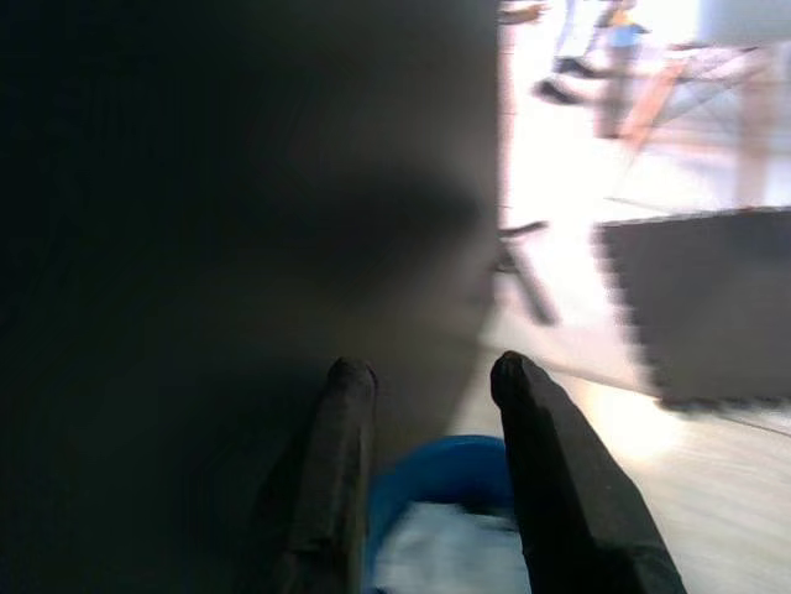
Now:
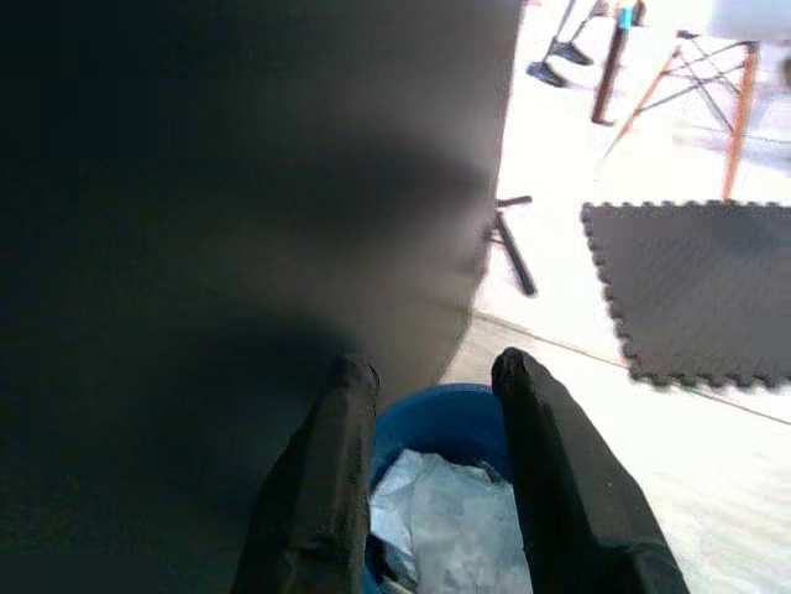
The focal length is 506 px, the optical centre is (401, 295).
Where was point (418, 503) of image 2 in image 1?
[428, 554]
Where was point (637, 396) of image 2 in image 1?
[668, 426]
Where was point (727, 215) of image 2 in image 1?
out of view
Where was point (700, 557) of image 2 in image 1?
out of view
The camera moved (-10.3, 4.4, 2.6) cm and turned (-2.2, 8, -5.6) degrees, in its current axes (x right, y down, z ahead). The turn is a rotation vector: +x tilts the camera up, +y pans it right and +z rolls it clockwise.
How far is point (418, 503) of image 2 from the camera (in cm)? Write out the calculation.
In image 1: (428, 554)
Lens distortion: small
With the camera's turn undone = (428, 554) rotated by (2.2, -8, 5.6) degrees = (333, 529)
Parallax in x = 333 - 418 = -85 px
Pixels from centre = 333 - 401 = -68 px
Depth = (focal length * move right - pixels from centre * move ahead) / parallax = (506 * (-10.3) - (-68) * 2.6) / (-85) = (-5211.8 - (-176.8)) / (-85) = -5035 / (-85) = 59.2 cm
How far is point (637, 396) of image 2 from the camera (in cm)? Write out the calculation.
In image 1: (668, 426)
Lens distortion: small
With the camera's turn undone = (668, 426) rotated by (2.2, -8, 5.6) degrees = (570, 419)
Parallax in x = 570 - 637 = -67 px
Pixels from centre = 570 - 401 = 169 px
Depth = (focal length * move right - pixels from centre * move ahead) / parallax = (506 * (-10.3) - 169 * 2.6) / (-67) = (-5211.8 - 439.4) / (-67) = -5651.2 / (-67) = 84.3 cm
